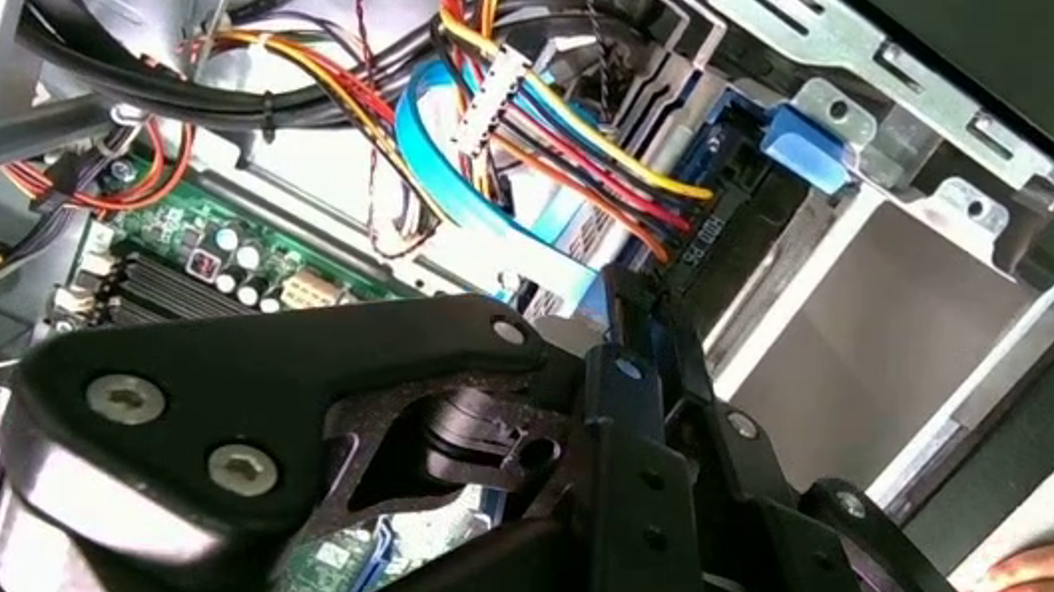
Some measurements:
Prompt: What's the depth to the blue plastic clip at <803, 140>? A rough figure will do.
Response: About 15 centimeters from the camera.

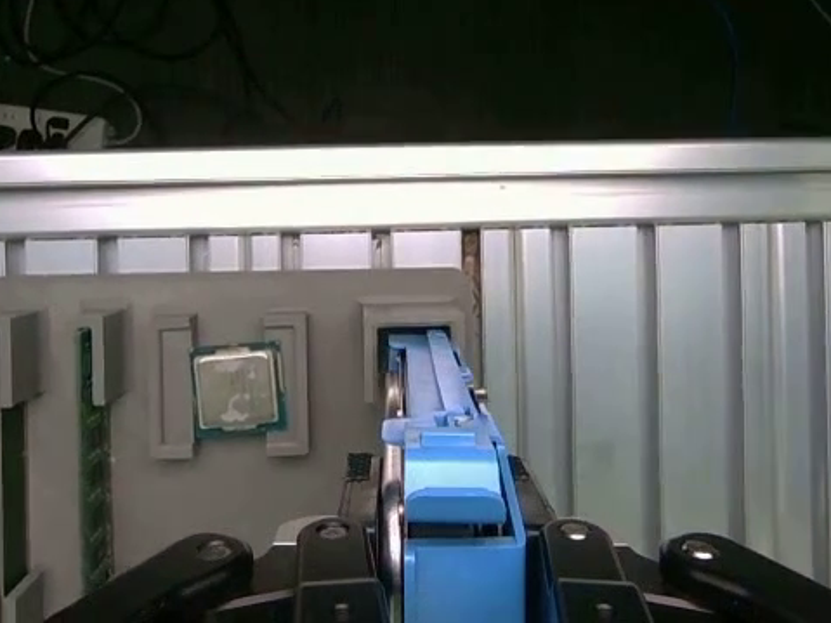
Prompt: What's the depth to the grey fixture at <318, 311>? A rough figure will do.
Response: About 29 centimeters from the camera.

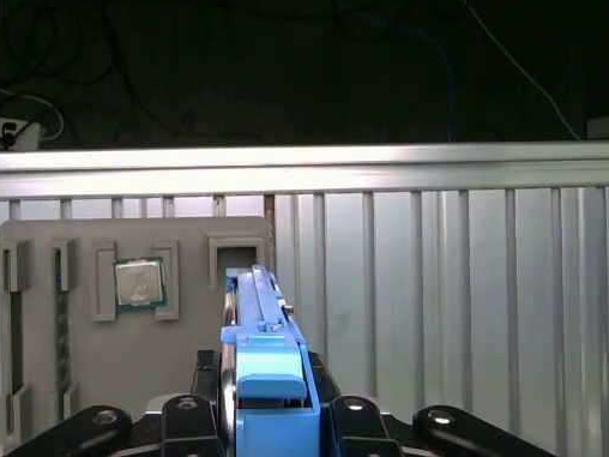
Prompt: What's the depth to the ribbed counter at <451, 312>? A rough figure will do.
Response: About 38 centimeters from the camera.

